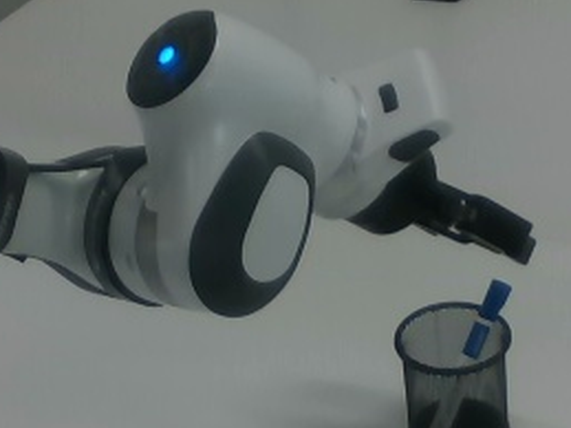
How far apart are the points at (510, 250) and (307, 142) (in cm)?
19.6
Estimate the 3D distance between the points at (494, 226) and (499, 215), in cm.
0.9
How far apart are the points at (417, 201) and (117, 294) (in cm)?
21.5
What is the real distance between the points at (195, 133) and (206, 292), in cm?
9.3
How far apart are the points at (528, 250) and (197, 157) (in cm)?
31.6
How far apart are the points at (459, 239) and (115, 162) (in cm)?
26.0
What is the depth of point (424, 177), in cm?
90.9
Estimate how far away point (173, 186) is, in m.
0.778
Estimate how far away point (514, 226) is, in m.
0.946
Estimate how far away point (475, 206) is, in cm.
91.1
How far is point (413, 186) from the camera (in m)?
0.901
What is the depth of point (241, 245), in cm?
77.1
